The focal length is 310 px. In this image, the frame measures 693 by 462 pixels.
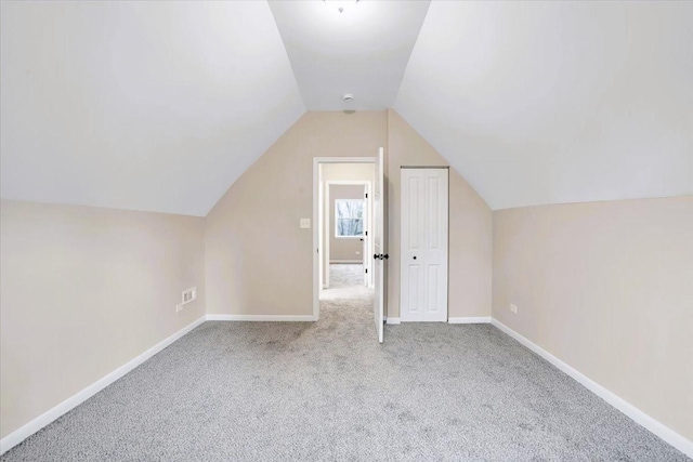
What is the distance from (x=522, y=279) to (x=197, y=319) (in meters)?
3.69

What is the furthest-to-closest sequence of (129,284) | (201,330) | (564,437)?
(201,330) > (129,284) > (564,437)

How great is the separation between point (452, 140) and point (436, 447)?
2.71 metres

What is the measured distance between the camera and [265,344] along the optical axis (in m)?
3.12

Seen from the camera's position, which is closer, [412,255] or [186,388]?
[186,388]

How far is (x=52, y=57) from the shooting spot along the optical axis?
4.28ft

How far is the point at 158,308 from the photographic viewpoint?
2957mm

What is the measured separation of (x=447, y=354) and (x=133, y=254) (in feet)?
9.67

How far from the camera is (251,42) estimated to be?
7.15 feet

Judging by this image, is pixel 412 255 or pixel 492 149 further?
pixel 412 255

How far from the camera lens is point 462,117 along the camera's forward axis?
107 inches

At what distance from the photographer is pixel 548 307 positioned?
2748 millimetres

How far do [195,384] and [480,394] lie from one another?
83.3 inches

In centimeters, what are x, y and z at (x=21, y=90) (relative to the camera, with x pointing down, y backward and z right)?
(-60, -130, -138)

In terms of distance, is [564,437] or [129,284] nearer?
[564,437]

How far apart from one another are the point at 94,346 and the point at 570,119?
3535 mm

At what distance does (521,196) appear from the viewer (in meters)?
3.00

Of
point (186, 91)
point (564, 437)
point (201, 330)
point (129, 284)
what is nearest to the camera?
point (564, 437)

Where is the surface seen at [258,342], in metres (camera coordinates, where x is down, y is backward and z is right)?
(1.16, -3.18, -0.91)

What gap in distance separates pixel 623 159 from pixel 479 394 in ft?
5.81

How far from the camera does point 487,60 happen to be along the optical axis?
2006 mm

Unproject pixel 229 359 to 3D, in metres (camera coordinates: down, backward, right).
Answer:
(1.16, -2.77, -1.06)

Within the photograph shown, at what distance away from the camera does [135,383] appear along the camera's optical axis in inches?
92.4
